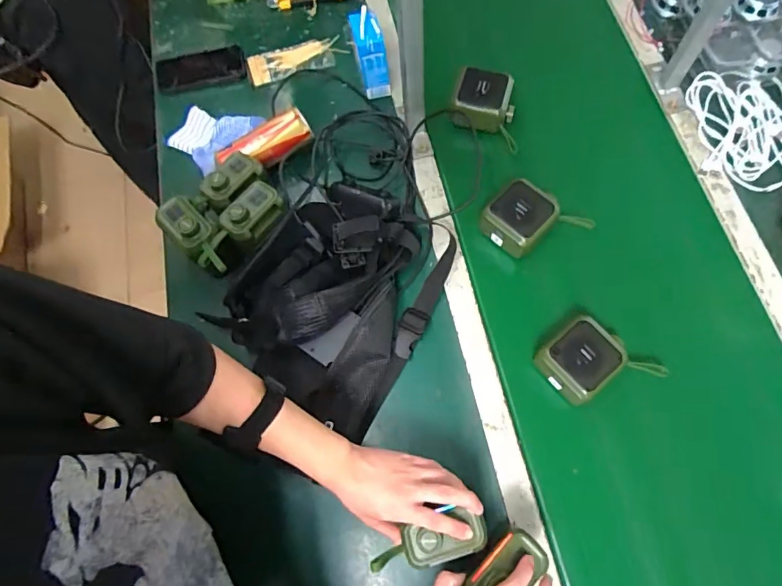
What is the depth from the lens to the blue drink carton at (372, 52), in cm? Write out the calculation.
Edges: (362, 5), (384, 98)
Physical size across the line of sight ≈ 15.4 cm
Size in the image = √((384 − 362)² + (98 − 5)²) = 96 px
Focal length ≈ 450 px
Depth = focal length × physical size ÷ size in the image = 450 × 15.4 ÷ 96 = 72.2 cm
